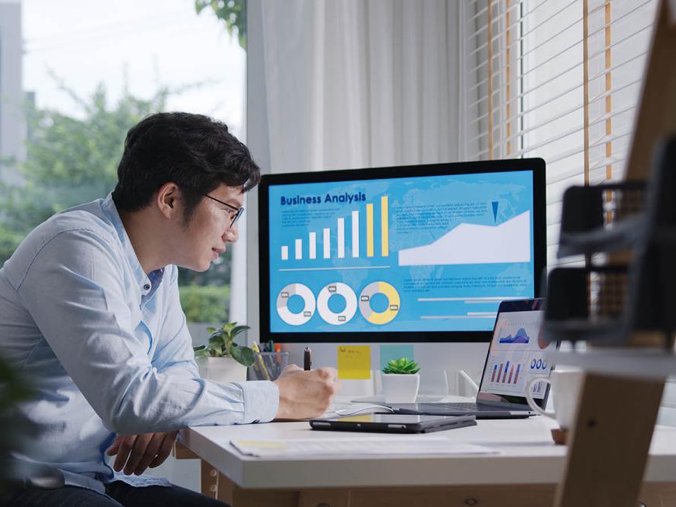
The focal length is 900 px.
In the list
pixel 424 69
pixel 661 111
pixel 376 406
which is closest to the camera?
pixel 661 111

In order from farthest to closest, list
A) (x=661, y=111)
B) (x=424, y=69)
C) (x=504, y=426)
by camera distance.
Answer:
(x=424, y=69), (x=504, y=426), (x=661, y=111)

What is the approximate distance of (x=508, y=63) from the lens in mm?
2690

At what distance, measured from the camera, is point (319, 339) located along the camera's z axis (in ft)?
6.92

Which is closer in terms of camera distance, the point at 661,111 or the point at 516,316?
the point at 661,111

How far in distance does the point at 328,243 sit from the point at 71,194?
1.34 metres

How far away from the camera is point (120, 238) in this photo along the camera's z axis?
1692mm

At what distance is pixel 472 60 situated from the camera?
2.89m

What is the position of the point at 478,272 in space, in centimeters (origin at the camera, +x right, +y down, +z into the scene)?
(31, 4, 202)

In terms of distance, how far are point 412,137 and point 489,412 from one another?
56.9 inches

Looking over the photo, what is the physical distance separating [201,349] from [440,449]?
3.65 ft

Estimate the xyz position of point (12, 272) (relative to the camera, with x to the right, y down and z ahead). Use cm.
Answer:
(-56, 3, 153)

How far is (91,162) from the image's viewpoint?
122 inches

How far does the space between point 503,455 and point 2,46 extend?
2644mm

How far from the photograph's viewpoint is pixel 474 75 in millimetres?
2882

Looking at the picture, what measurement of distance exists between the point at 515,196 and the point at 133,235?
2.73ft

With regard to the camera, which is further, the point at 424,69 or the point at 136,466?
the point at 424,69

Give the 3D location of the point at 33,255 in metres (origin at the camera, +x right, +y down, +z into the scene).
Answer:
(-0.51, 0.00, 1.49)

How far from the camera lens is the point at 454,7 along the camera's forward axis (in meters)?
2.94

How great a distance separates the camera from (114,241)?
158cm

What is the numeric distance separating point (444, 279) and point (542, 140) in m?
0.72

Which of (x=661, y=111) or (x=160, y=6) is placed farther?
(x=160, y=6)

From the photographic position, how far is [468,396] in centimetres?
221
